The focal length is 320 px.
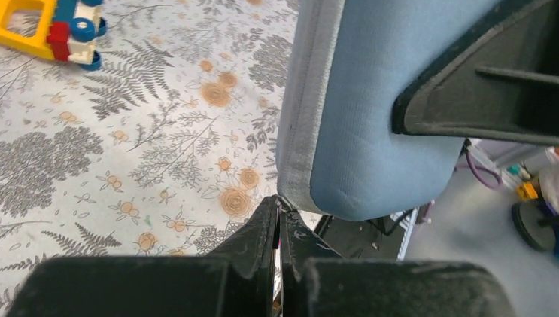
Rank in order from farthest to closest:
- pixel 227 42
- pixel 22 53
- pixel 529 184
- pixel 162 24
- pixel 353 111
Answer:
pixel 529 184
pixel 227 42
pixel 162 24
pixel 22 53
pixel 353 111

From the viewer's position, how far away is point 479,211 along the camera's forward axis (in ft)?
2.079

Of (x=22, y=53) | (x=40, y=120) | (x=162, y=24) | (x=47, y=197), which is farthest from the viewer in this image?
(x=162, y=24)

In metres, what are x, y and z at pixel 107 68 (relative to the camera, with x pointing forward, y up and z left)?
(0.429, 0.119, 0.229)

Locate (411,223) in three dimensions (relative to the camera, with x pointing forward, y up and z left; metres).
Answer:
(0.534, -0.108, -0.221)

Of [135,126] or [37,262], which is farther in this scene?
[135,126]

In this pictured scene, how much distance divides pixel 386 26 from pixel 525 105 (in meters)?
0.078

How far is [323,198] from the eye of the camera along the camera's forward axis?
0.372 ft

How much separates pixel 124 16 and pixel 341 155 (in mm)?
502

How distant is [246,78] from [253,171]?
0.171 meters

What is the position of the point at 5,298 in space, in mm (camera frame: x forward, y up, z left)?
(275, -121, 236)

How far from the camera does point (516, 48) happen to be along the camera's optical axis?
0.120m

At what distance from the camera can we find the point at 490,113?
0.403ft

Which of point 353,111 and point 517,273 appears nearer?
point 353,111

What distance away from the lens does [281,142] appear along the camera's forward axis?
0.386 feet

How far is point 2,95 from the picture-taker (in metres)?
0.356

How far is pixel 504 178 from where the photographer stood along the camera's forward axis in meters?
0.737

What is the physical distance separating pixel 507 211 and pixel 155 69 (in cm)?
73.8

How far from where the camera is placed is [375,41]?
0.312 feet

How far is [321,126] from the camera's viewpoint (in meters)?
0.107

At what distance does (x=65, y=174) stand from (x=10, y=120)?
0.084 metres

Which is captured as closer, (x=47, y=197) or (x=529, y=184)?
(x=47, y=197)

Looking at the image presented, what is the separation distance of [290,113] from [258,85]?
44.0 cm
